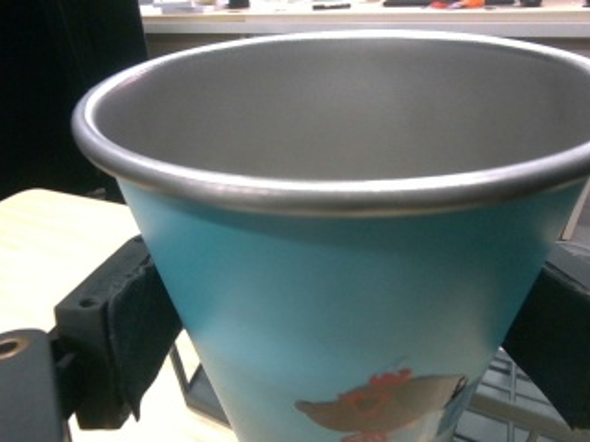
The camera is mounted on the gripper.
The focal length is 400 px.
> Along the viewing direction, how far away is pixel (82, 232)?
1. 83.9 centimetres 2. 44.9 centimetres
2.
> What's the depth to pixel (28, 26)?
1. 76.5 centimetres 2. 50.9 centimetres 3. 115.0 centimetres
3.
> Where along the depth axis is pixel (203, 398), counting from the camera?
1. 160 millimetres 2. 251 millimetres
2.
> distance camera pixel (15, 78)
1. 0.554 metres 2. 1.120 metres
2.
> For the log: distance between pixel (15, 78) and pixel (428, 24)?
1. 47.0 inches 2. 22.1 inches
1.
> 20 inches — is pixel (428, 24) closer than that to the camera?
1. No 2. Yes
1.
